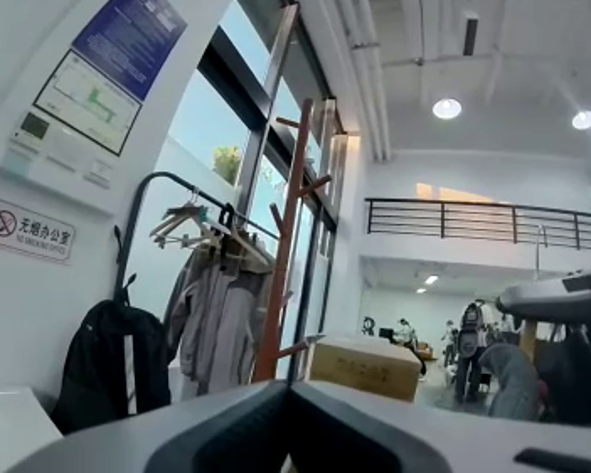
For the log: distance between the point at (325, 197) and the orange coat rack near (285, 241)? 3021 mm
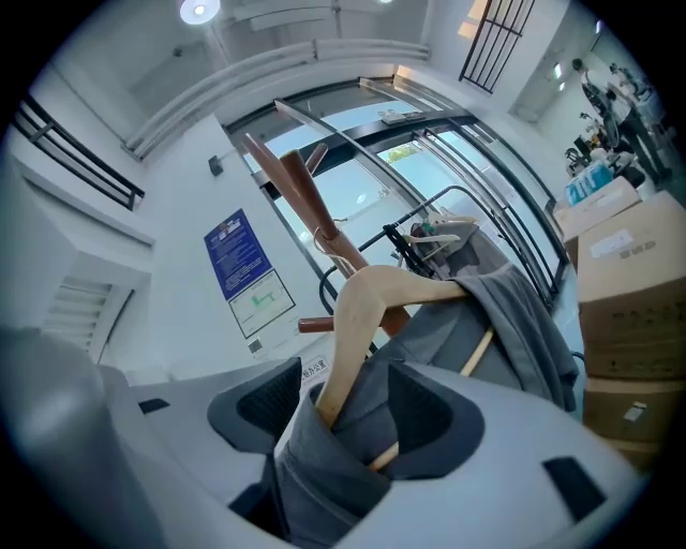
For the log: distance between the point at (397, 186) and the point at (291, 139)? 1392 mm
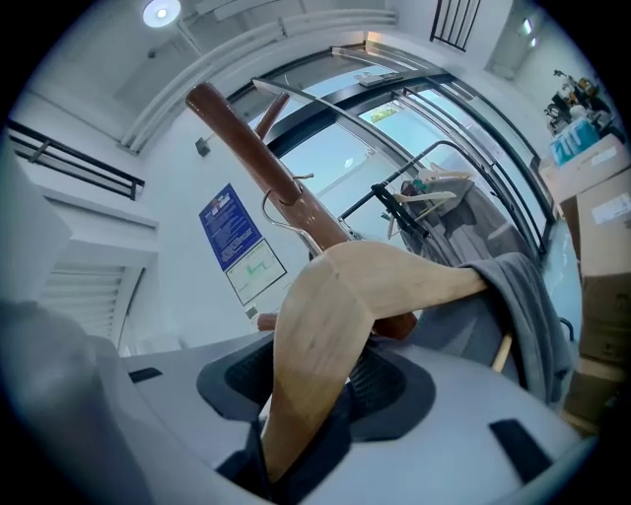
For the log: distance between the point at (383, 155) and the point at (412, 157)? 235 mm
